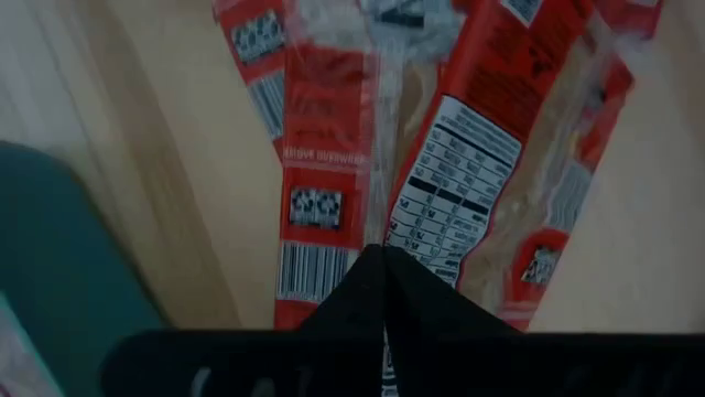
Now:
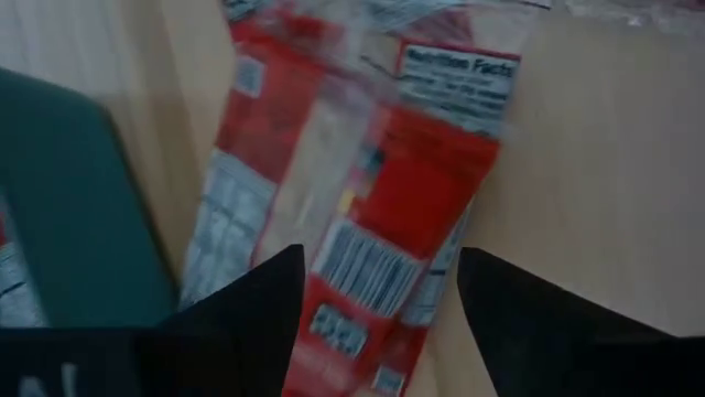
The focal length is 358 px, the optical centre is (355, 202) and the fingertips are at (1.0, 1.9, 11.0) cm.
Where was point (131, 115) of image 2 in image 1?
[103, 170]
